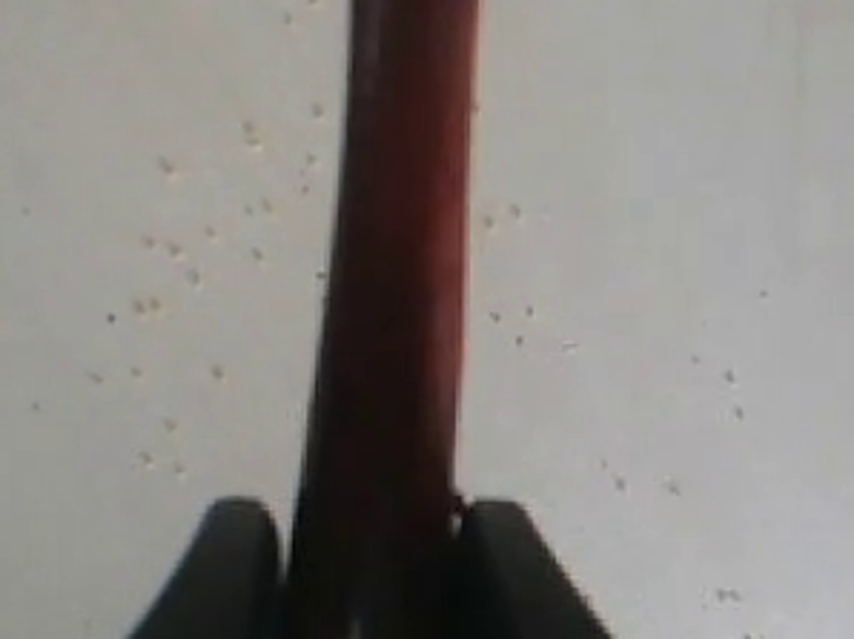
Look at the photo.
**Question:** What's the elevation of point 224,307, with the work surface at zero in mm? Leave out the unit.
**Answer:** 0

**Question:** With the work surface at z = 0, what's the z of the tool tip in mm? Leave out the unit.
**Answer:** 128

